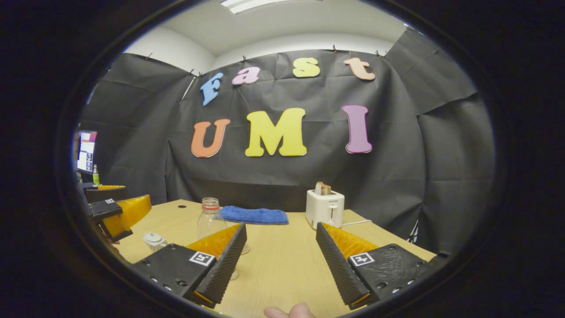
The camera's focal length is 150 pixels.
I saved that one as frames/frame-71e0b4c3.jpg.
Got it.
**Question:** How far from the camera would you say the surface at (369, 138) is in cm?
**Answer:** around 66.5 centimetres

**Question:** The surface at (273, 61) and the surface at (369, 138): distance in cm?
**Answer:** around 104.8 centimetres

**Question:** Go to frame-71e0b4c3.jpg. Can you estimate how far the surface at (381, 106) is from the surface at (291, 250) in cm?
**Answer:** around 97.3 centimetres

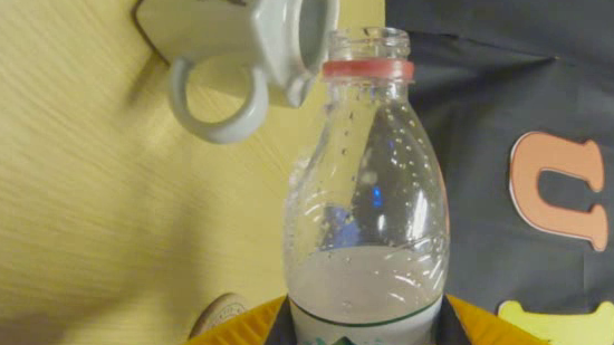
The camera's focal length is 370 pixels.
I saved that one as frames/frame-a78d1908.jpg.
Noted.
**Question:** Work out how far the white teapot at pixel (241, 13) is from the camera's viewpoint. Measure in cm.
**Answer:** around 7.8 centimetres

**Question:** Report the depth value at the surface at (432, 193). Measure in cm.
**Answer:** around 10.4 centimetres

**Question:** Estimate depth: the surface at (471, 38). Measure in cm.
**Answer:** around 98.3 centimetres

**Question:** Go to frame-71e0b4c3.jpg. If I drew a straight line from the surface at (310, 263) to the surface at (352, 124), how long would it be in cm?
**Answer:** around 75.2 centimetres

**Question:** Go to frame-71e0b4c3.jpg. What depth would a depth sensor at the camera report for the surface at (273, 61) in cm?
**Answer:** around 92.1 centimetres

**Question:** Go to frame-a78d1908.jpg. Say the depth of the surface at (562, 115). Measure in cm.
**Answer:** around 79.6 centimetres

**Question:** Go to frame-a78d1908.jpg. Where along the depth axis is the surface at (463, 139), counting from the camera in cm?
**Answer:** around 77.9 centimetres

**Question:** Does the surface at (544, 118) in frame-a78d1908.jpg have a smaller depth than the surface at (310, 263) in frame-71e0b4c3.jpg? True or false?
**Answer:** false

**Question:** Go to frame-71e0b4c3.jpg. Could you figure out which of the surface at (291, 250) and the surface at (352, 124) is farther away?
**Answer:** the surface at (352, 124)

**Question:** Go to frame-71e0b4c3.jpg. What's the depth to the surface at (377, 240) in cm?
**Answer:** around 34.9 centimetres

